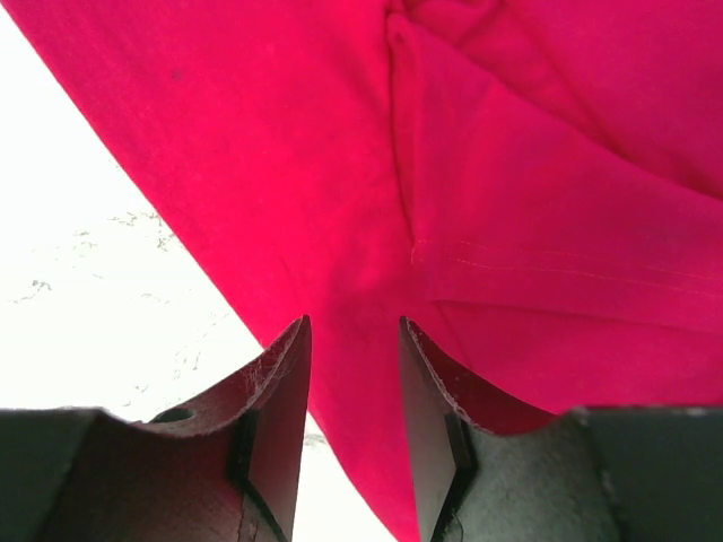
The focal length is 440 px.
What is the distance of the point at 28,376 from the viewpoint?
0.21m

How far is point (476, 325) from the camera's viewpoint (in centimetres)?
18.6

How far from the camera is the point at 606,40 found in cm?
14.4

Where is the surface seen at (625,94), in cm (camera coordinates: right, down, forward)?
(9.2, -6.1, 15.1)

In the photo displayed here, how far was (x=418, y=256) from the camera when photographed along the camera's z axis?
0.17m

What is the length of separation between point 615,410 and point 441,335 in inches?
6.11

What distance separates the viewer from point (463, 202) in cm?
16.5

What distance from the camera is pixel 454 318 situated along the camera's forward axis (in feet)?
0.60

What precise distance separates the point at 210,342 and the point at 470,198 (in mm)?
127

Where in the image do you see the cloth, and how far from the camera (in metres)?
(284, 148), 0.160 metres

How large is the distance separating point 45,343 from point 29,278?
0.03m

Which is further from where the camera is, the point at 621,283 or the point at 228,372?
the point at 228,372

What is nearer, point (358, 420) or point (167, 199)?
point (167, 199)

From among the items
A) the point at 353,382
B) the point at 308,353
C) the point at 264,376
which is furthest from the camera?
the point at 353,382

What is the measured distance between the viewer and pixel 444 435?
73mm

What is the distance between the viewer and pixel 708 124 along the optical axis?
0.15 metres

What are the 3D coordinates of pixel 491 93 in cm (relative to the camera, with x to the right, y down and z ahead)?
(4.6, -6.2, 15.1)

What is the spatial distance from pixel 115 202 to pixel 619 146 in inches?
7.58
